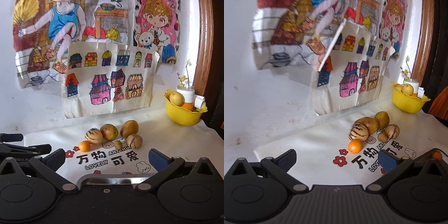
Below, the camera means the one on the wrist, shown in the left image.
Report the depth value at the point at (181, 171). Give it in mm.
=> 75 mm
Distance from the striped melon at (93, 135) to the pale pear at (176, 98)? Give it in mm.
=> 331 mm
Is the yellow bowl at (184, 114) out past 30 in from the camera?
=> nope
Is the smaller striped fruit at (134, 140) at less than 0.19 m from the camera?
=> nope
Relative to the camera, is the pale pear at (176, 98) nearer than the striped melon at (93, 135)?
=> nope
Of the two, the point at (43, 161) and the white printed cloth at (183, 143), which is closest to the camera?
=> the point at (43, 161)
